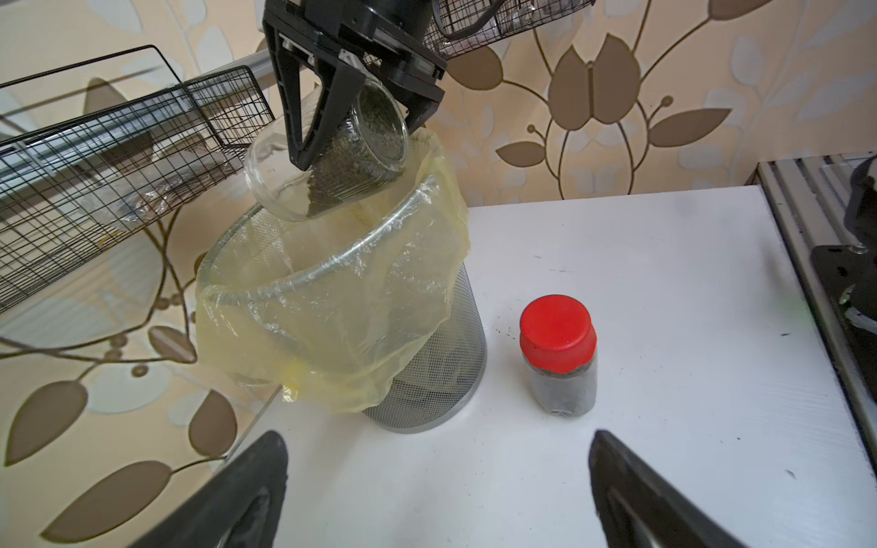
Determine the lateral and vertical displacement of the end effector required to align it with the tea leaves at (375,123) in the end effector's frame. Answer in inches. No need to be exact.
2 to the left, 3 up
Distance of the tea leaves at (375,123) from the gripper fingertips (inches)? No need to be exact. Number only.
8
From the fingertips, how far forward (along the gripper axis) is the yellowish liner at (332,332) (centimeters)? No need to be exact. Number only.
12
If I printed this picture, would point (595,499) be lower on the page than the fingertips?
yes
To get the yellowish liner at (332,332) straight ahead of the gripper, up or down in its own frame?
down
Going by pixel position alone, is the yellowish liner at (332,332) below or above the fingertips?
above
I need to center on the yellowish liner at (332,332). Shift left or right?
left
